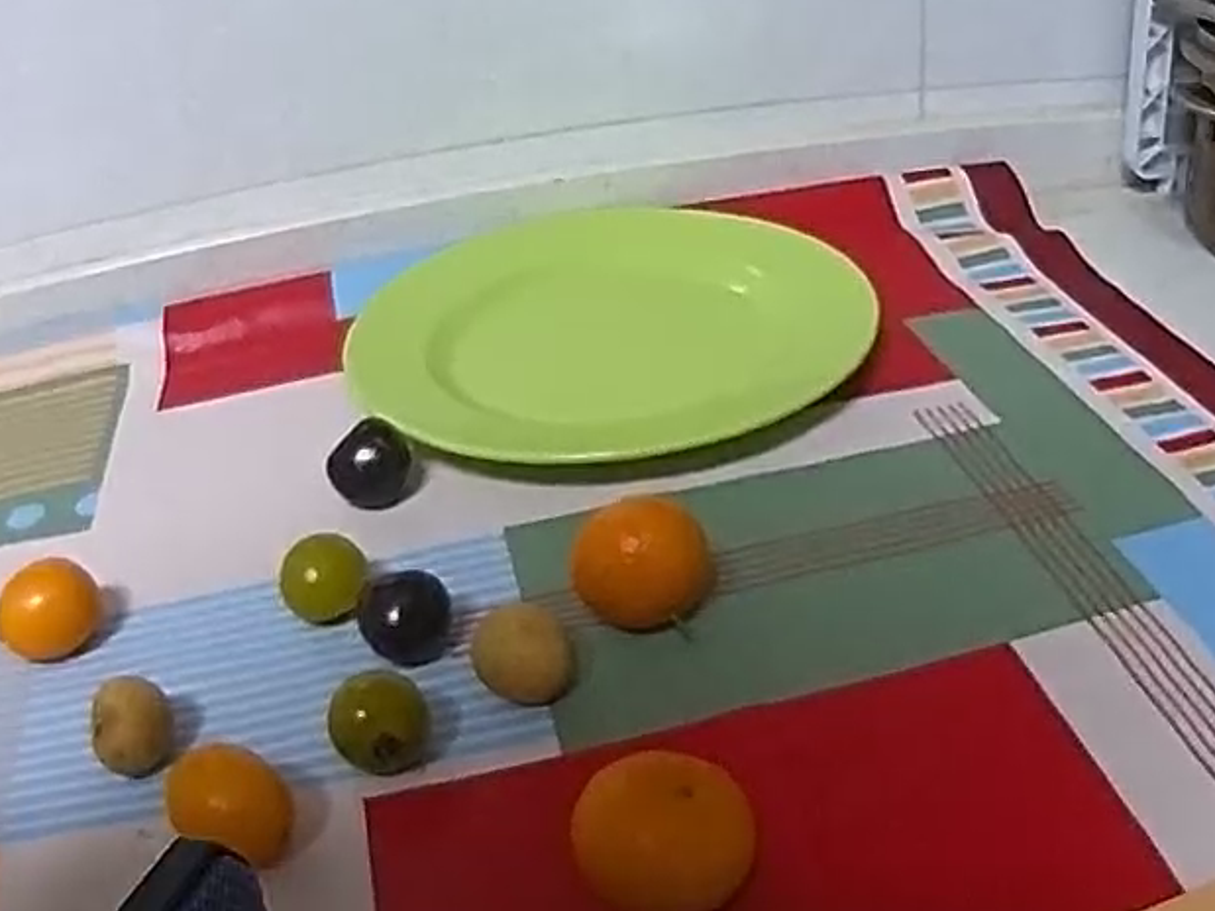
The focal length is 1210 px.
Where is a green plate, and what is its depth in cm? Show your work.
Location: (619, 336)
Opposite edges: (341, 359), (879, 314)
Apparent size = √((879 − 341)² + (359 − 314)²) = 540 px
Actual size ≈ 21.7 cm
Distance = focal length × actual size ÷ apparent size = 1210 × 21.7 ÷ 540 = 48.6 cm
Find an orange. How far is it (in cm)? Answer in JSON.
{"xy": [662, 837], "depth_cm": 25.1}
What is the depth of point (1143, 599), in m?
0.358
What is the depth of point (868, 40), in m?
0.586
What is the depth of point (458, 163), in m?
0.556
